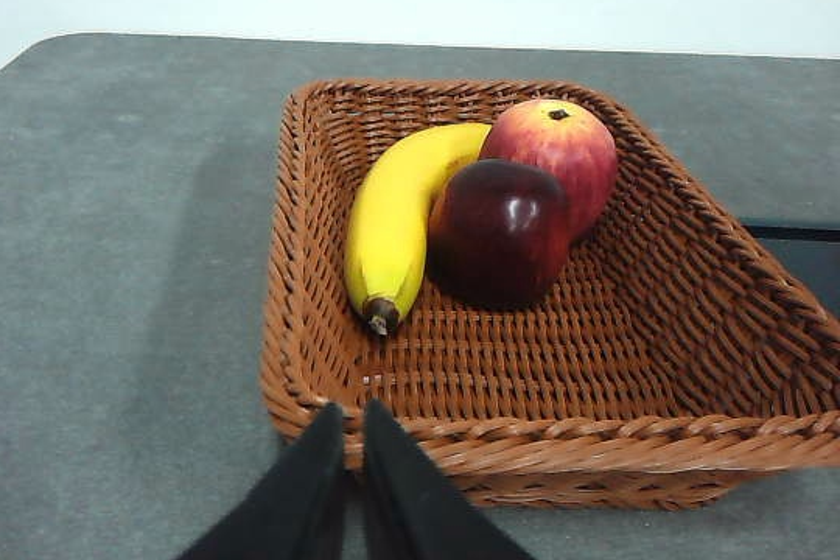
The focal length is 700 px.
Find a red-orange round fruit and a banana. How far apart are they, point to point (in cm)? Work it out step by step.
Red-orange round fruit: pixel (557, 151), depth ≈ 34.1 cm
Banana: pixel (392, 223), depth ≈ 32.2 cm
Difference across the image ≈ 8.8 cm
Depth difference = 34.1 − 32.2 = 1.9 cm
Total distance = √(difference across the image² + depth difference²) = √(8.8² + 1.9²) = 9.0 cm
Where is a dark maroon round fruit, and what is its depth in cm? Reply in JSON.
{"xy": [498, 232], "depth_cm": 30.9}
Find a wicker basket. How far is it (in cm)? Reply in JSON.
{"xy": [528, 439], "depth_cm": 20.9}
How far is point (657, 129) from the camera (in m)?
0.56
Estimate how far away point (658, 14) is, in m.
0.72
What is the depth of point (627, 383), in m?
0.30
